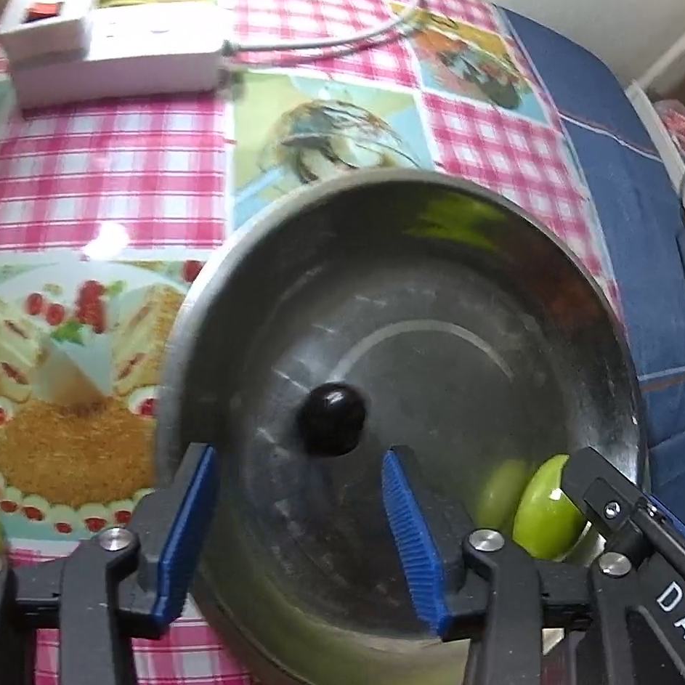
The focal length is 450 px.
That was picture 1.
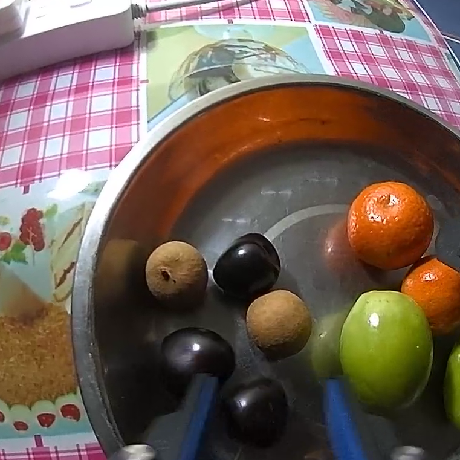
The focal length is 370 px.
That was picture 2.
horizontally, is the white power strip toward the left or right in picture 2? Left
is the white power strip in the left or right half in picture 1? Left
